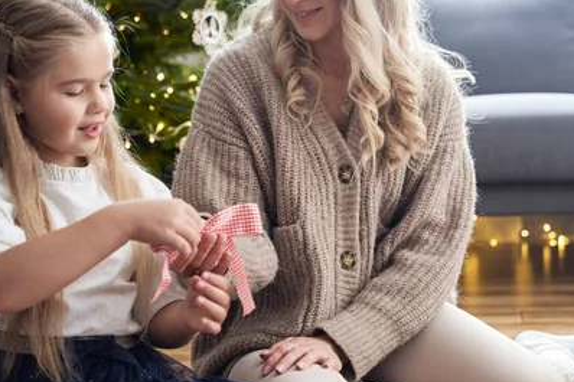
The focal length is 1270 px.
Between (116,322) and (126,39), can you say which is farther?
(126,39)

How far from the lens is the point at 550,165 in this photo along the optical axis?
11.4ft

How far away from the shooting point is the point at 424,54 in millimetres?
2054

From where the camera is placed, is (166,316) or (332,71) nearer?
(166,316)

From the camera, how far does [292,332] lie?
188cm

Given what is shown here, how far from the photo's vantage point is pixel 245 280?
1.62 metres

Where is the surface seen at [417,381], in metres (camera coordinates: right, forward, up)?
(0.20, 1.93, -0.29)

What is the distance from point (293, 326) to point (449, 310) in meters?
0.26

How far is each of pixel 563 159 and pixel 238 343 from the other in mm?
1822

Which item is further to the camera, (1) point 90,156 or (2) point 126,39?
(2) point 126,39

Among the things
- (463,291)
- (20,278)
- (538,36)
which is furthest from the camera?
(538,36)

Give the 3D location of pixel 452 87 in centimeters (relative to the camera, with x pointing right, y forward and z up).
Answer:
(27, 205, 17)

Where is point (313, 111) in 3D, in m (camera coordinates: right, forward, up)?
(0.04, 1.93, 0.12)

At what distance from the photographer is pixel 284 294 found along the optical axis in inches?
75.9

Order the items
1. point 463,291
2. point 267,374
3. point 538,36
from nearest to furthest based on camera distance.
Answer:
point 267,374 < point 463,291 < point 538,36

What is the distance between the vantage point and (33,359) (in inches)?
60.5

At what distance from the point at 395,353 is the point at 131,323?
0.49 m

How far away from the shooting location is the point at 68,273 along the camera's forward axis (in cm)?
143

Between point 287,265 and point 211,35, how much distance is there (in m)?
1.69

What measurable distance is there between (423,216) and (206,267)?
47 cm

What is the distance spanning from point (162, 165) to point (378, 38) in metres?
1.80

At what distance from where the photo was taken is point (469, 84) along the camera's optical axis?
405 cm

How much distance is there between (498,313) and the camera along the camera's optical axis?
10.1 feet
